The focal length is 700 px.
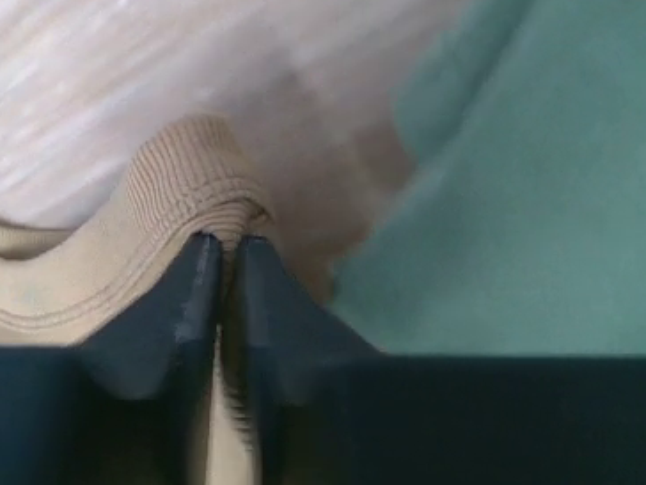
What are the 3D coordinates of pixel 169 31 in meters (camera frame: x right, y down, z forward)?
(-0.044, -0.060, 0.190)

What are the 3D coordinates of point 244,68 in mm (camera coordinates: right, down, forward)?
(-22, -47, 185)

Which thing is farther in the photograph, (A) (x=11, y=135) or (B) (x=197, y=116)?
(A) (x=11, y=135)

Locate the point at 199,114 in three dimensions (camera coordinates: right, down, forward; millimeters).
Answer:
(-33, -34, 180)

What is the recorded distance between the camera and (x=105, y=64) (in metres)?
0.20

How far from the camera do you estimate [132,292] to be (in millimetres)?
210

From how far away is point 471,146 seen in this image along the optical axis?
0.445ft

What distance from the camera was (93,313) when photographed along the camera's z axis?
0.741 feet

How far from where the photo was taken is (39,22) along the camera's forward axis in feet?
0.68

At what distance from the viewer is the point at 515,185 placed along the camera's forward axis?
0.14m

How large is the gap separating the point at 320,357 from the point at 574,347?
77 mm

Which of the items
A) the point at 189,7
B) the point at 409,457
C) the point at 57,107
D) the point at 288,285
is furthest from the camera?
the point at 57,107

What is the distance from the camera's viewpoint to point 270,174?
0.630 ft

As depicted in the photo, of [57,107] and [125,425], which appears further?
[57,107]

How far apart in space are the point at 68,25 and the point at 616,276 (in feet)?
0.55

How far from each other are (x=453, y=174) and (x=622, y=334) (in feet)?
0.14

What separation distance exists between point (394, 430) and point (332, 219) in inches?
6.09

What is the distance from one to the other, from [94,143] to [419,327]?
0.12 meters

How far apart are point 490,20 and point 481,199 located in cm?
3.6

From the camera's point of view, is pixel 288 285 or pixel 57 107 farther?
pixel 57 107

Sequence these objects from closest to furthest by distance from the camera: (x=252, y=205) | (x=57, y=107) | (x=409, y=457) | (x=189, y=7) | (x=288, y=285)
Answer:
1. (x=409, y=457)
2. (x=288, y=285)
3. (x=252, y=205)
4. (x=189, y=7)
5. (x=57, y=107)

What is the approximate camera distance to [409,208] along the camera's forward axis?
14.4 centimetres

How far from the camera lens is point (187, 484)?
94 millimetres
